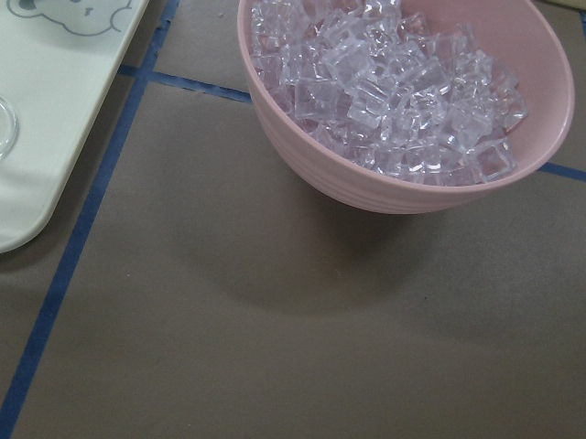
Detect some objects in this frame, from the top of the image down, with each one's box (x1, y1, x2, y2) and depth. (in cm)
pink bowl: [238, 0, 575, 214], 29.2 cm
white tray: [0, 0, 148, 252], 31.6 cm
clear round glass: [0, 96, 18, 159], 28.9 cm

